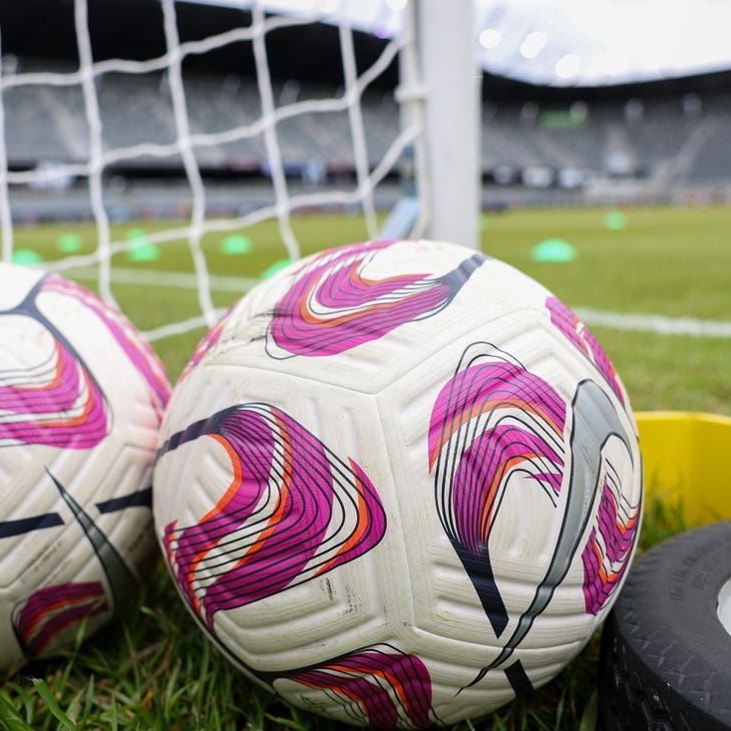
- the soccer ball @ 397,486 real width: 22 cm
